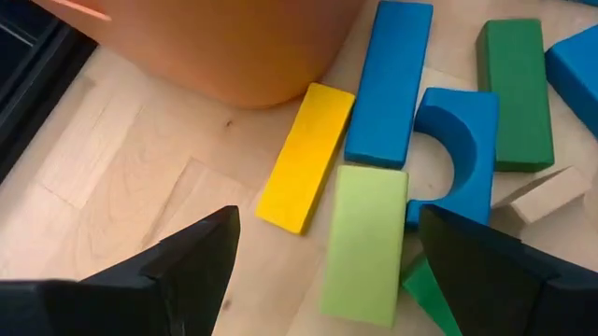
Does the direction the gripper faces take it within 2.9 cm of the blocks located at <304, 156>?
Yes
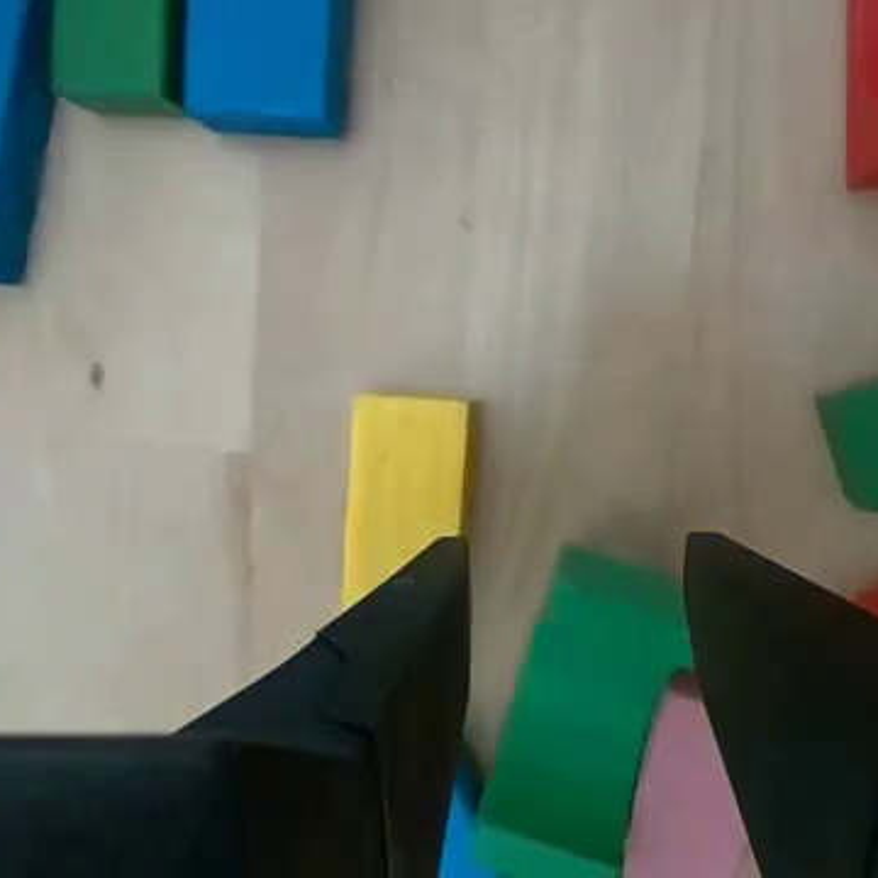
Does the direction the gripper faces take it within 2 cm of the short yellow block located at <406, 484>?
No
